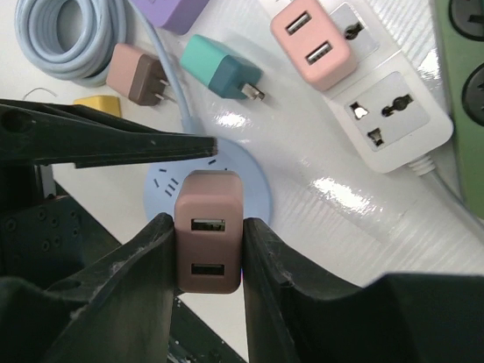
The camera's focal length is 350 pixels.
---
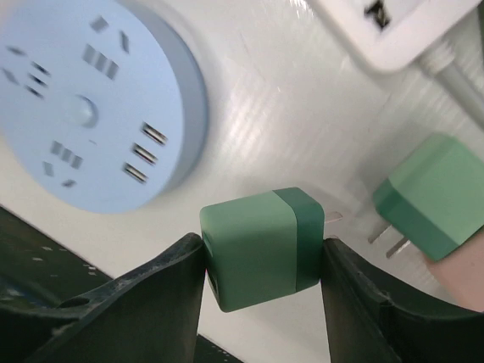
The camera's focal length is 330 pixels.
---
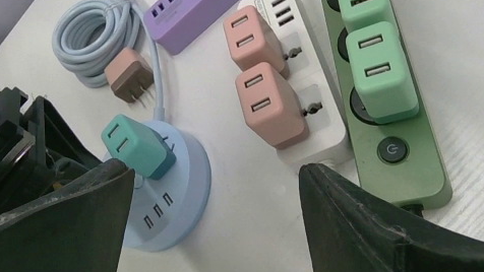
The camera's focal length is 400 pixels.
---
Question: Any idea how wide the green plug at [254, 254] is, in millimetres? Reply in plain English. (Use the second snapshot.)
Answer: 47 mm wide.

